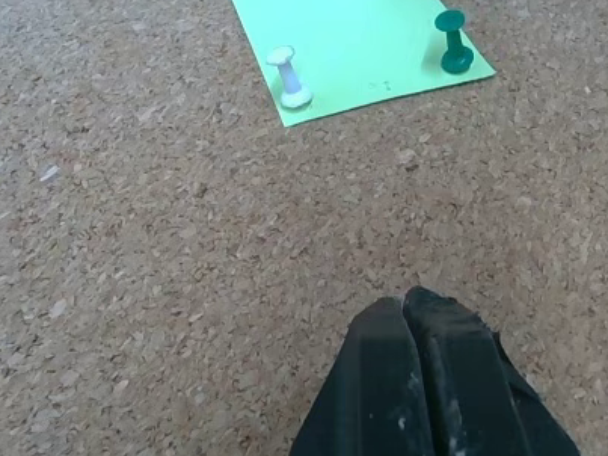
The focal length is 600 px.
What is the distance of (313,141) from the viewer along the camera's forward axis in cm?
13.4

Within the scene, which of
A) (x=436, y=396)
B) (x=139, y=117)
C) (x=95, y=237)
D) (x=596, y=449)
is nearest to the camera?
(x=436, y=396)

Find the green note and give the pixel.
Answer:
[350, 23]

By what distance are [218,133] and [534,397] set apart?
93 mm

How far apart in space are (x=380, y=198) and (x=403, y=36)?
5.5 centimetres

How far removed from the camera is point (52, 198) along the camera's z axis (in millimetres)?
131

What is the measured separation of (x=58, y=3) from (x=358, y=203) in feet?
0.375

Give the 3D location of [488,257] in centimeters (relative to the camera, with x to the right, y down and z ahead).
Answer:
(3.5, 0.6, 11.0)

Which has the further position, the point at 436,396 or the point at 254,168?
the point at 254,168

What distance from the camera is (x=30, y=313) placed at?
0.114m

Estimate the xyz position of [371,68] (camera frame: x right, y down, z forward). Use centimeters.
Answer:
(1.7, -3.9, 14.8)

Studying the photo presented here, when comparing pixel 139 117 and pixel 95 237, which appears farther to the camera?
pixel 139 117

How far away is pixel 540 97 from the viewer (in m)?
0.136

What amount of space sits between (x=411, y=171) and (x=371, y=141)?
12mm

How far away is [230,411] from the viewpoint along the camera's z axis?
9.8 centimetres

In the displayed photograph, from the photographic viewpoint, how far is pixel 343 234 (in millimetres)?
117

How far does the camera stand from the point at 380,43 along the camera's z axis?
15.4cm

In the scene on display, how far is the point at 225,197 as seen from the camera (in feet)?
0.415
